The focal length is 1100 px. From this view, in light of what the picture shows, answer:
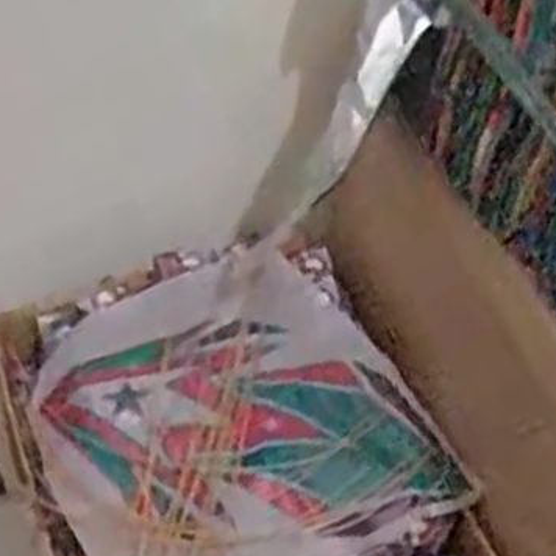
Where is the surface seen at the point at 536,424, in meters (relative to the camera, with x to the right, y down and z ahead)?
(0.266, 0.150, 1.134)

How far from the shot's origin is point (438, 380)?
3.833ft

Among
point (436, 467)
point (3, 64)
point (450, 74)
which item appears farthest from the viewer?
point (3, 64)

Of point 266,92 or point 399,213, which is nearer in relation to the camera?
point 399,213

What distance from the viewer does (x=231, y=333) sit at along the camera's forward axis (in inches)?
49.94

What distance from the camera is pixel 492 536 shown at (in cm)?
116.0

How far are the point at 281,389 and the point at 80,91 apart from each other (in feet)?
1.582

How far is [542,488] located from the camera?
3.678 feet

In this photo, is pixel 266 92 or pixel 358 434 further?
pixel 266 92

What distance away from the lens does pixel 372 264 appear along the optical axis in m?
1.166

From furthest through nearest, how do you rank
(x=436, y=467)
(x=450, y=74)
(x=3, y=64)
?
(x=3, y=64) > (x=436, y=467) > (x=450, y=74)

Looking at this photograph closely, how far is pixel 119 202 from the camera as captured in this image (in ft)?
5.036

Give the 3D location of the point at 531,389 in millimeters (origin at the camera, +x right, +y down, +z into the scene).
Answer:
(261, 115, 1132)

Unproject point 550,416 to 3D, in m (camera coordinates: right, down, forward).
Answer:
(0.279, 0.141, 1.127)

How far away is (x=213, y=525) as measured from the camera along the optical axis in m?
1.111

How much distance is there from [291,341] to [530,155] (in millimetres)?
402

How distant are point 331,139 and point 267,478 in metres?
0.356

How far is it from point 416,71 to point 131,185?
1.941 ft

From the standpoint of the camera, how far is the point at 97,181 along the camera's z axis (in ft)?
4.937

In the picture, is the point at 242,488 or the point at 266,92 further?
the point at 266,92

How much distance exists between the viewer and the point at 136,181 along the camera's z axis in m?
1.528

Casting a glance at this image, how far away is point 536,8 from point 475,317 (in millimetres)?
352

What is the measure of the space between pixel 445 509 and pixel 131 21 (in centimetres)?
69.4
